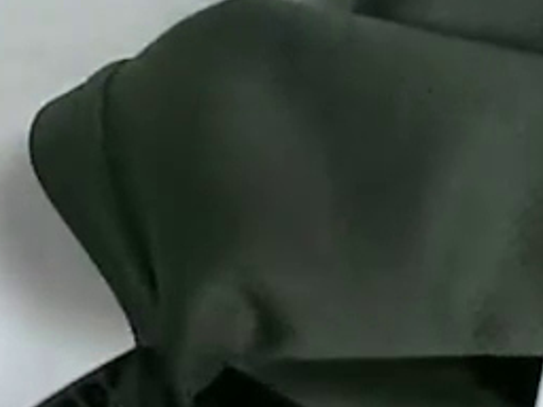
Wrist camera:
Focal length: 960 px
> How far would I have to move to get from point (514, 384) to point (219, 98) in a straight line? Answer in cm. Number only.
7.9
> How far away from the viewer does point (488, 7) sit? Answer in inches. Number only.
6.1
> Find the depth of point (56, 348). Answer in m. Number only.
0.189
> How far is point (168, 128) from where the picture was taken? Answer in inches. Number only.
5.4
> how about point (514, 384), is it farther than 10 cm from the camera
yes
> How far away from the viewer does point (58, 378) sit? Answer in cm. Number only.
19.1
